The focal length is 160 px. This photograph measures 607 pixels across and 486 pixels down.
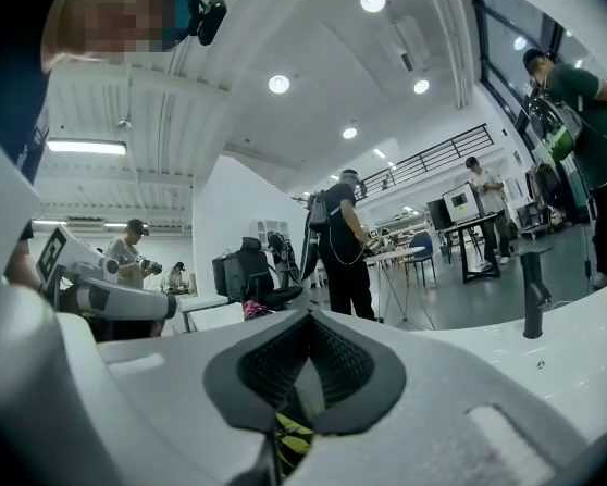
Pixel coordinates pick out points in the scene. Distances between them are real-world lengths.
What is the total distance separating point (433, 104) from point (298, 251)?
671.6 centimetres

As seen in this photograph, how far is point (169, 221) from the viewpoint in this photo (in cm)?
398.0

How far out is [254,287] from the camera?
1829mm

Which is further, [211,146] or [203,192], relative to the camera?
[203,192]

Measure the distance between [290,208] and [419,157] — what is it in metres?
4.795

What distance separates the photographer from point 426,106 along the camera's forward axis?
3653mm

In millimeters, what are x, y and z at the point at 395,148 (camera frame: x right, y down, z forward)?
(3552, -3637, 5219)

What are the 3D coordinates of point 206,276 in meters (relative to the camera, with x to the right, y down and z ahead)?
(-1.418, 0.505, 2.204)

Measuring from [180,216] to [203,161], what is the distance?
2.532 metres

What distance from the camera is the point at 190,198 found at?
3019 millimetres

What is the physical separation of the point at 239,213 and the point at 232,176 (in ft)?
2.994

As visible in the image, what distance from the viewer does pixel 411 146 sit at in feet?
15.226

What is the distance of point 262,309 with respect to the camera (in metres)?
0.886

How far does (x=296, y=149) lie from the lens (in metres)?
6.188

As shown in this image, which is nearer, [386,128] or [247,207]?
[247,207]

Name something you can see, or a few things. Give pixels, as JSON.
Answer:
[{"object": "faucet", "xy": [531, 293]}, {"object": "counter", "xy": [582, 327]}]

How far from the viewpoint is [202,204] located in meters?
2.380

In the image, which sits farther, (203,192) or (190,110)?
(203,192)
